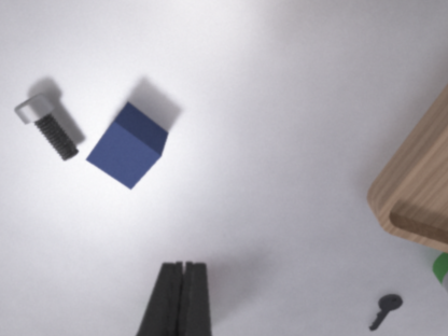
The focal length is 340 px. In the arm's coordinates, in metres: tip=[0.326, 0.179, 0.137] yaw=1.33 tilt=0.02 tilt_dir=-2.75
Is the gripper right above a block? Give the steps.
Block: pixel (128, 147)
Going straight down, the gripper lands at: (202, 133)
Gap right in the picture ≈ -0.037 m
Gap up in the picture ≈ 0.004 m
Picture right, in the arm's axes = (cos(yaw), sin(yaw)) = (cos(1.33), sin(1.33)) = (0.238, 0.971)
Picture up, in the arm's axes = (-sin(yaw), cos(yaw)) = (-0.971, 0.238)
Move = gap right · picture right + gap up · picture up = -0.037 · (0.238, 0.971) + 0.004 · (-0.971, 0.238) = (-0.013, -0.035) m
New position = tip + move = (0.326, 0.179) + (-0.013, -0.035) = (0.313, 0.144) m
Length of the move = √((-0.013)² + (-0.035)²) = 0.037 m
Lined up (within 0.02 m)? 0.037 ≥ 0.02, so no
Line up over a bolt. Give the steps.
Bolt: pixel (46, 125)
Going straight down, the gripper lands at: (202, 133)
Gap right in the picture ≈ -0.086 m
Gap up in the picture ≈ 0.008 m
Picture right, in the arm's axes = (cos(yaw), sin(yaw)) = (cos(1.33), sin(1.33)) = (0.238, 0.971)
Picture up, in the arm's axes = (-sin(yaw), cos(yaw)) = (-0.971, 0.238)
Move = gap right · picture right + gap up · picture up = -0.086 · (0.238, 0.971) + 0.008 · (-0.971, 0.238) = (-0.028, -0.082) m
New position = tip + move = (0.326, 0.179) + (-0.028, -0.082) = (0.298, 0.097) m
Length of the move = √((-0.028)² + (-0.082)²) = 0.087 m
Lined up before the move (within 0.02 m)? 0.087 ≥ 0.02, so no
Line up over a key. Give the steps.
Key: pixel (386, 308)
Going straight down, the gripper lands at: (202, 133)
Gap right in the picture ≈ 0.160 m
Gap up in the picture ≈ -0.161 m
Picture right, in the arm's axes = (cos(yaw), sin(yaw)) = (cos(1.33), sin(1.33)) = (0.238, 0.971)
Picture up, in the arm's axes = (-sin(yaw), cos(yaw)) = (-0.971, 0.238)
Move = gap right · picture right + gap up · picture up = 0.160 · (0.238, 0.971) + (-0.161) · (-0.971, 0.238) = (0.194, 0.117) m
New position = tip + move = (0.326, 0.179) + (0.194, 0.117) = (0.520, 0.296) m
Length of the move = √(0.194² + 0.117²) = 0.227 m
Lined up before the move (within 0.02 m)? 0.227 ≥ 0.02, so no
